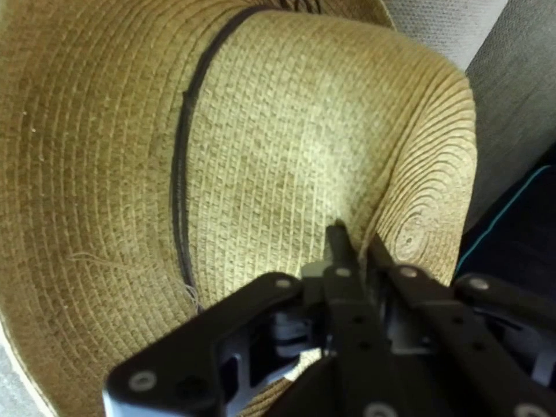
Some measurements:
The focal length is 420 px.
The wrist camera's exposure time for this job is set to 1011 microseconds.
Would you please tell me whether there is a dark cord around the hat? Yes, there is.
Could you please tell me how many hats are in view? There is one hat in view.
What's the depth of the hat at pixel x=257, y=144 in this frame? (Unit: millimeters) 174
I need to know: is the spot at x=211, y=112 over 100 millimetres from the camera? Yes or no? Yes.
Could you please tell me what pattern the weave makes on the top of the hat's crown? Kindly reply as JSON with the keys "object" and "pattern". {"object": "hat", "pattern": "concentric rings or a spiral"}
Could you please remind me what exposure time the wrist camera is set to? 1011 microseconds.
